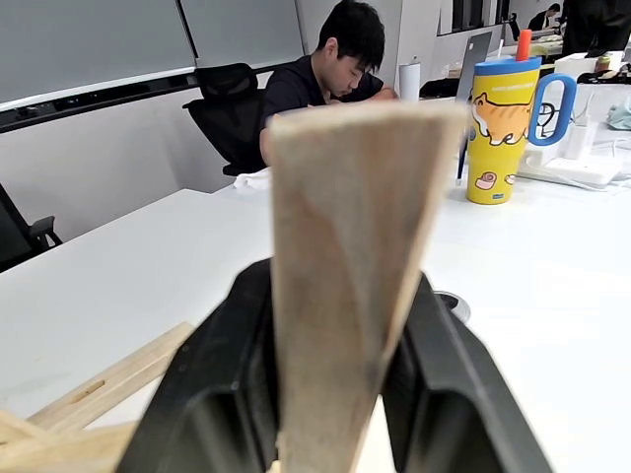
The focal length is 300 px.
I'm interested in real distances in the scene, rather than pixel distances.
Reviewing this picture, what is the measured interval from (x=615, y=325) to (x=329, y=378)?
1.124 ft

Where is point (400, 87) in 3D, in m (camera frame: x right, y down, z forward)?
(0.324, -0.661, 1.222)

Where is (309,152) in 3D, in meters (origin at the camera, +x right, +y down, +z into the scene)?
(-0.002, -0.016, 0.049)

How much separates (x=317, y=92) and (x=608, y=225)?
0.955 meters

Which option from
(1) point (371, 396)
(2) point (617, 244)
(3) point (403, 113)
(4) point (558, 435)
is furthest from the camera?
(2) point (617, 244)

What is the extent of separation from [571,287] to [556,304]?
0.119 ft

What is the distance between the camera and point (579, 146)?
50.9 cm

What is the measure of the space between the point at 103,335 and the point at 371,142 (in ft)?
1.452

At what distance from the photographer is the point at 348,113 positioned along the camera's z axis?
0.047 meters

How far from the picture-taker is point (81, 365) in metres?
0.333

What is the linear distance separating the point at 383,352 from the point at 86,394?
0.352 meters

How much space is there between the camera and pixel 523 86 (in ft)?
1.290

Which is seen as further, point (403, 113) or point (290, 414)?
point (290, 414)

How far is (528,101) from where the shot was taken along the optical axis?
40.5 centimetres

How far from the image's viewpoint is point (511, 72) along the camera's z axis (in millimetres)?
389

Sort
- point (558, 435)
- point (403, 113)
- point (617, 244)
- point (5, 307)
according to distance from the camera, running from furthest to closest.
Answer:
point (5, 307)
point (617, 244)
point (558, 435)
point (403, 113)

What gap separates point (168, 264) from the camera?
0.488m

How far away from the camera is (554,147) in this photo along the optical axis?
20.31 inches

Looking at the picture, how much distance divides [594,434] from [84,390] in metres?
0.434

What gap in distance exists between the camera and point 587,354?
25.4 centimetres

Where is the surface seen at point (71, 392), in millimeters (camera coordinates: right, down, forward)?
(-249, 143, 296)

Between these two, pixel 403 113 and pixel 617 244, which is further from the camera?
pixel 617 244
